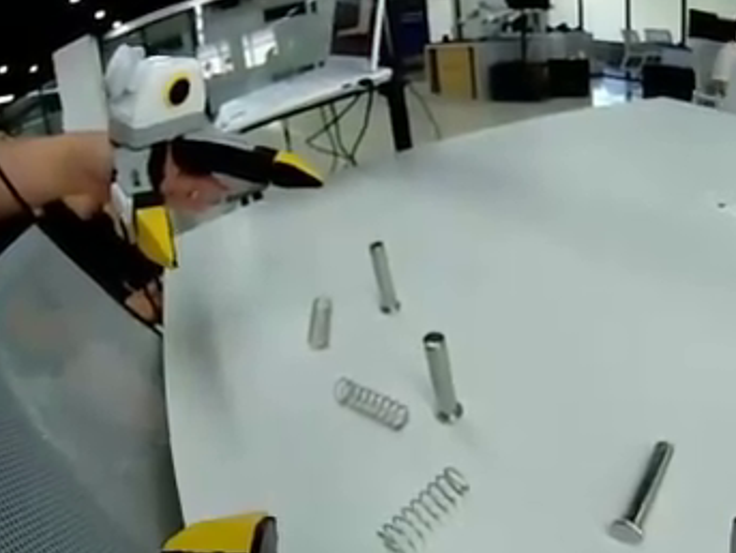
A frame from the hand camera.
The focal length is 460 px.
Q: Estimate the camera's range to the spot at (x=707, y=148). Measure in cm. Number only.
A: 59.0
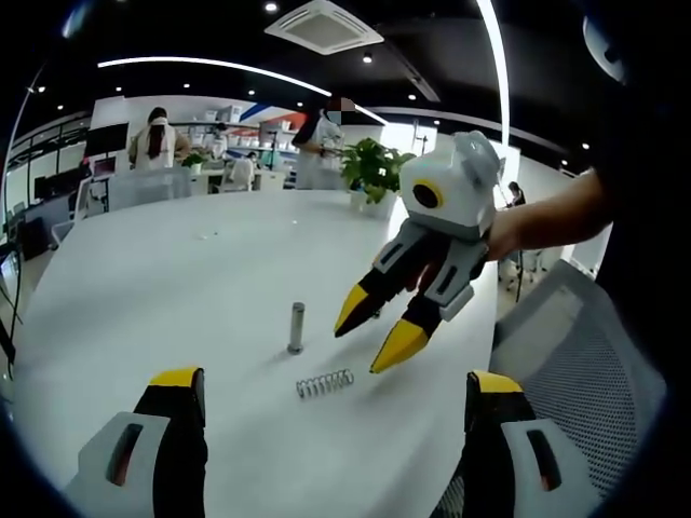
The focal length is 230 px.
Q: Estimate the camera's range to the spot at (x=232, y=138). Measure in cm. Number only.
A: 395.1
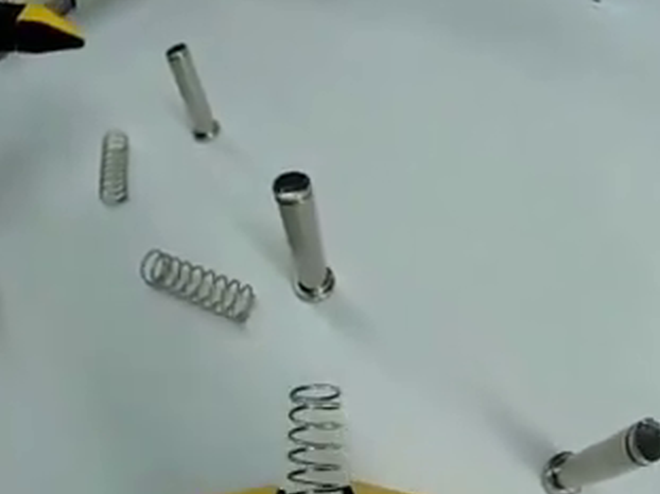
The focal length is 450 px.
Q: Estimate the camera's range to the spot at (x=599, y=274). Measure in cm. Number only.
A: 16.8
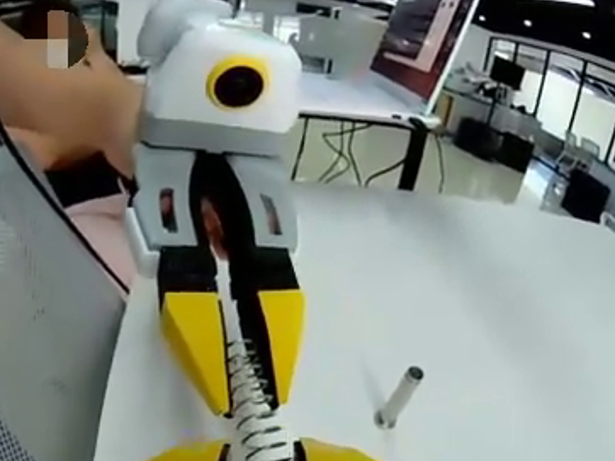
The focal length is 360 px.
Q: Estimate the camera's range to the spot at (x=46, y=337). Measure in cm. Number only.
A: 18.9
